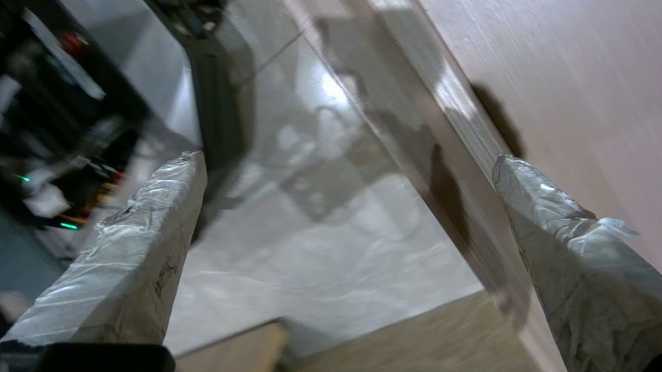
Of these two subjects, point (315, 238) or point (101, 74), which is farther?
point (315, 238)

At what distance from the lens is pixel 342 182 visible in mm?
676

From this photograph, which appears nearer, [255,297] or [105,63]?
[105,63]

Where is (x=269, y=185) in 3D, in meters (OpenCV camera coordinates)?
(-0.115, 0.000, 0.703)

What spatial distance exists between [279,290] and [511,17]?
0.62 m

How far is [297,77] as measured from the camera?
629 millimetres

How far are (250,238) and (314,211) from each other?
14.5 centimetres

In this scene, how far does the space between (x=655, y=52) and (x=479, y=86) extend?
20.5 centimetres

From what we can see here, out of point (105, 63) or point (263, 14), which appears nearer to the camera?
point (105, 63)

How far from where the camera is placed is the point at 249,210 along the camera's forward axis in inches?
28.46

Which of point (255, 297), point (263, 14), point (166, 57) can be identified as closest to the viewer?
point (166, 57)

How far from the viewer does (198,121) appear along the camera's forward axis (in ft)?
1.49

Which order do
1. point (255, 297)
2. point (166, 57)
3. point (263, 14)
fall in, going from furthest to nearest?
1. point (255, 297)
2. point (263, 14)
3. point (166, 57)

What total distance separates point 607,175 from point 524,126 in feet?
0.45

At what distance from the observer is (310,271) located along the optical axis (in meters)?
0.75

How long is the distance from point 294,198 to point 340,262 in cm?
15.4

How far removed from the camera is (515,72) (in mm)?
538

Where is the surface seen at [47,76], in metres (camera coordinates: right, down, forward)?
(-0.370, -0.143, 0.483)

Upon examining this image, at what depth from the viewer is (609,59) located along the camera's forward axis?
0.50 m

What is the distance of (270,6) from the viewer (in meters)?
0.60

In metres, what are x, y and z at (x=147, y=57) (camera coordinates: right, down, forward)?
(-0.212, -0.148, 0.432)

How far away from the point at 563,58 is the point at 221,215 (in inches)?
24.17

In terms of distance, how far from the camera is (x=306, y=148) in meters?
0.67
